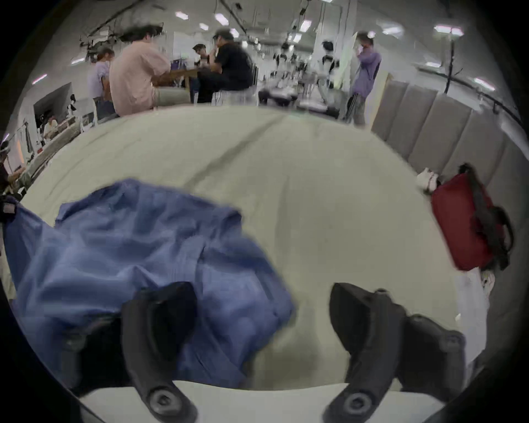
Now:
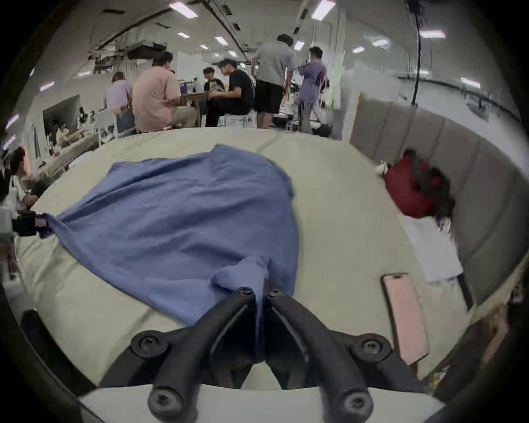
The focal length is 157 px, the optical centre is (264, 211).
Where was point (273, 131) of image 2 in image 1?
[273, 111]
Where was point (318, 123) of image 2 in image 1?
[325, 106]
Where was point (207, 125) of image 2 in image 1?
[198, 105]
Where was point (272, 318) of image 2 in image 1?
on the gripper
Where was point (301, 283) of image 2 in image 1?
out of view
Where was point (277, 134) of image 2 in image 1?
[277, 115]
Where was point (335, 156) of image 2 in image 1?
[363, 154]
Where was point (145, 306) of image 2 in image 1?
out of view
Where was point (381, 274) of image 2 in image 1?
out of view
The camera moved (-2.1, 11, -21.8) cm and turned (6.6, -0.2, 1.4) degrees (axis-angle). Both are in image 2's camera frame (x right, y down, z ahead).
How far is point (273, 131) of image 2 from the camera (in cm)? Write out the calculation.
Same point in image 1: (273, 111)
Lens distortion: too large to triangulate
Estimated depth ≈ 85.8 cm
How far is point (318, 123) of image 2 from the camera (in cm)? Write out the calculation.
Same point in image 1: (325, 106)
Lens distortion: too large to triangulate
Estimated depth ≈ 244.3 cm
